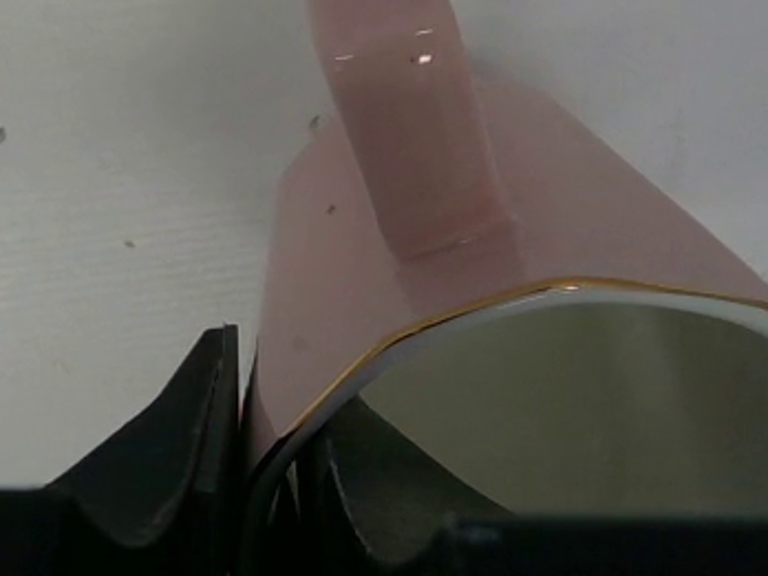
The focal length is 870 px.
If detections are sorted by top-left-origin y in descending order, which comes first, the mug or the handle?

the mug

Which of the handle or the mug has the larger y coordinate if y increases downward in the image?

the mug

